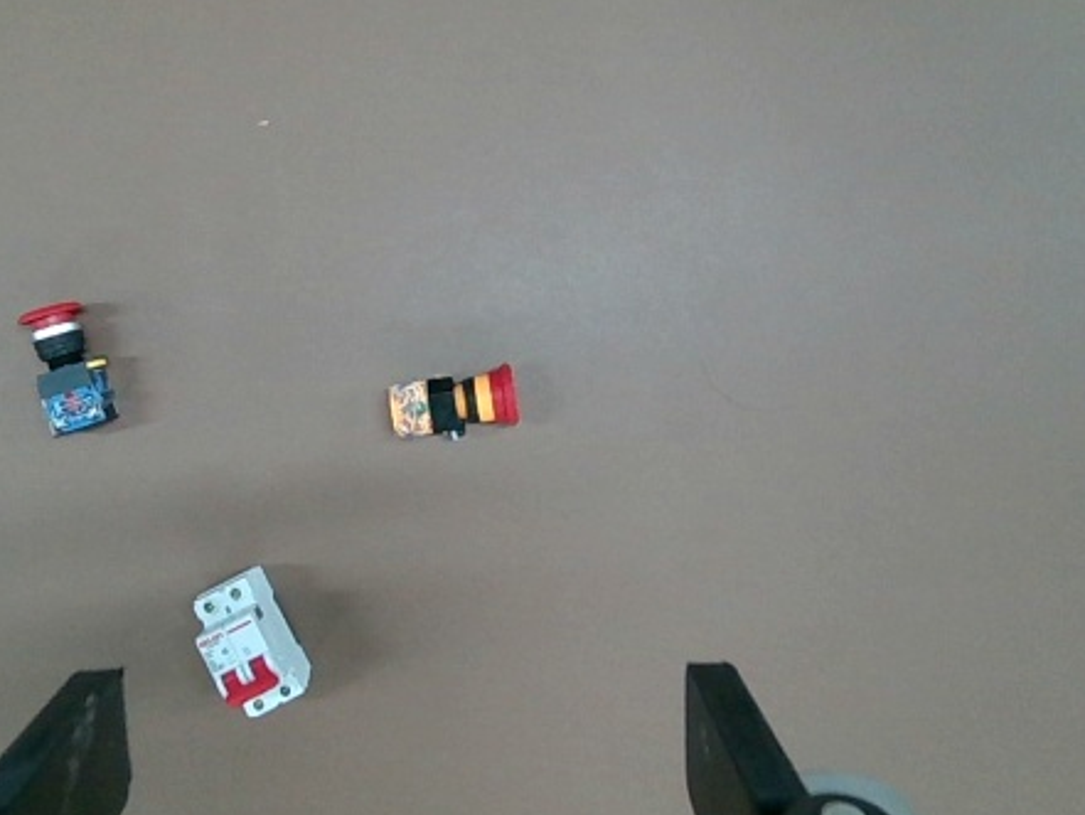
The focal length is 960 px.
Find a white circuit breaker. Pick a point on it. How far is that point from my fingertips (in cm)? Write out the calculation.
Where the fingertips would meet: pixel (405, 683), depth ≈ 16.4 cm
White circuit breaker: pixel (257, 663), depth ≈ 53.5 cm
Ahead = object depth - fingertip depth = 53.5 - 16.4 = 37.1 cm
Right of the fingertips ≈ -10.8 cm
Down from the fingertips ≈ 12.5 cm
Distance = √(ahead² + right² + down²) = √(37.1² + (-10.8)² + 12.5²) = 40.6 cm
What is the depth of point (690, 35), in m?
0.614
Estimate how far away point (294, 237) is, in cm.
60.6
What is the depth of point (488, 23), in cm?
61.2
